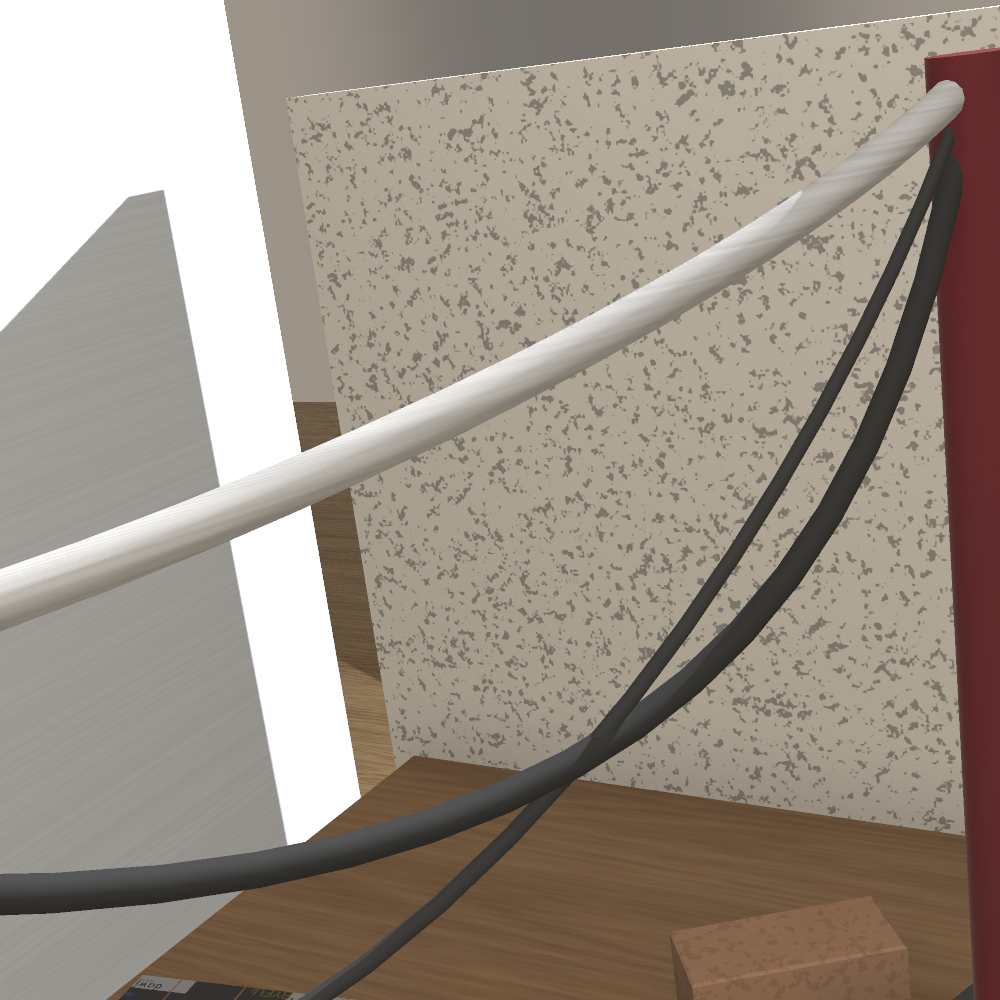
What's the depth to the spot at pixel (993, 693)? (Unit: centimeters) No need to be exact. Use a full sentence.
From where the picture was taken, the spot at pixel (993, 693) is about 38 centimetres away.
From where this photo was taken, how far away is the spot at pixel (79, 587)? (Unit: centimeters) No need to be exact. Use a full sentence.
Measured from the camera, the spot at pixel (79, 587) is 22 centimetres away.
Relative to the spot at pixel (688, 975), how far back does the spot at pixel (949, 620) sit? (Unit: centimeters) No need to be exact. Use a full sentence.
The depth of the spot at pixel (949, 620) minus the depth of the spot at pixel (688, 975) comes out to 9 centimetres.
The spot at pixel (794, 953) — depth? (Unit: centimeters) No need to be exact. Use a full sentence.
From the look of it, the spot at pixel (794, 953) is 49 centimetres from the camera.
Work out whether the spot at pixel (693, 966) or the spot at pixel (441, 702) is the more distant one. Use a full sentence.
Between the spot at pixel (693, 966) and the spot at pixel (441, 702), the one lying at greater depth is the spot at pixel (441, 702).
